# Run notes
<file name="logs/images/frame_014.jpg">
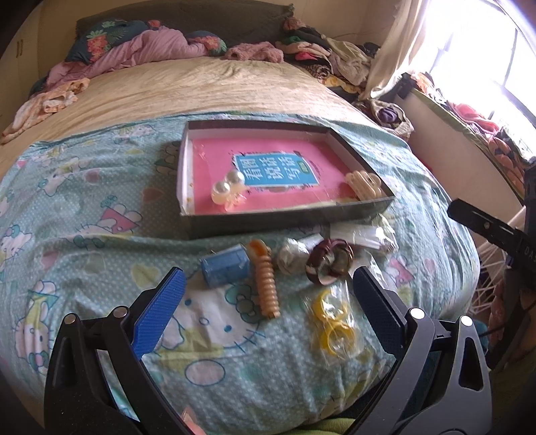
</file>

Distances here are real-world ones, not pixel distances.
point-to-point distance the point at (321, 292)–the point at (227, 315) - 9.9 cm
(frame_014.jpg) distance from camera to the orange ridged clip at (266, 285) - 18.6 cm
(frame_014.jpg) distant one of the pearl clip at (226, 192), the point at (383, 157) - The point at (383, 157)
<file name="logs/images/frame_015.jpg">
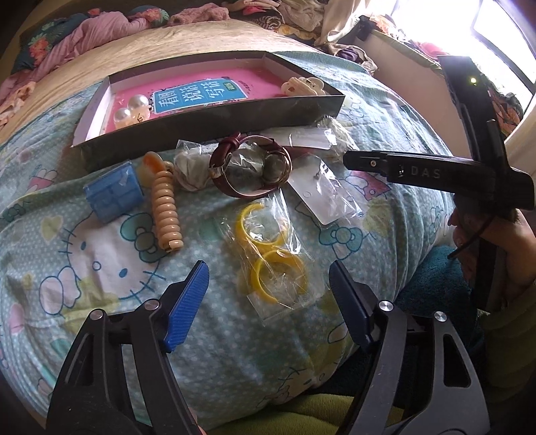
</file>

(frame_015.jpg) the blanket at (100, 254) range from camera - 11.1 cm
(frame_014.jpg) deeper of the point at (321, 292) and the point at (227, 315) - The point at (321, 292)
